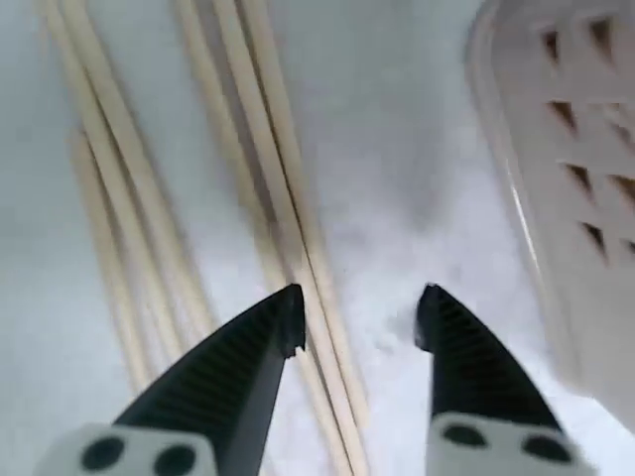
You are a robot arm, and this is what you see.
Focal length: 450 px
depth of pixel (457, 112): 7 inches
pixel (80, 248) observed depth: 6 inches
pixel (490, 71) range from camera: 6 inches
pixel (82, 134) observed depth: 6 inches
distance from pixel (28, 449) to pixel (490, 71): 9 inches
pixel (319, 249) camera distance: 7 inches
